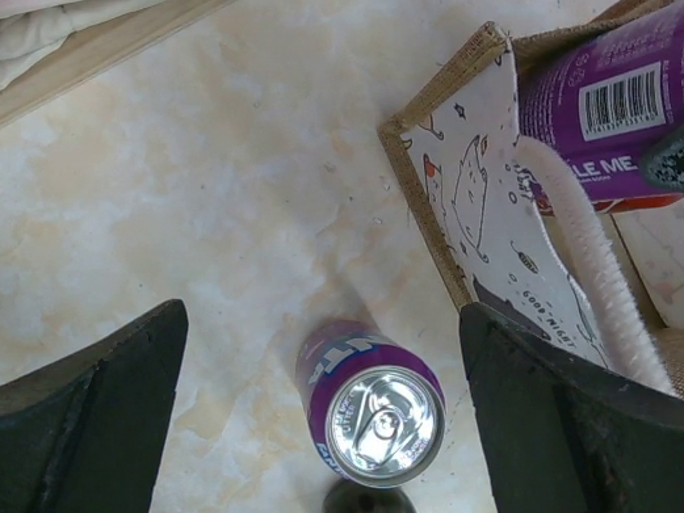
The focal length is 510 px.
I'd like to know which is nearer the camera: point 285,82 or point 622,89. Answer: point 622,89
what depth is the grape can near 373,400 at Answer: approximately 22.5 centimeters
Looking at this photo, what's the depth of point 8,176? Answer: approximately 30.2 centimeters
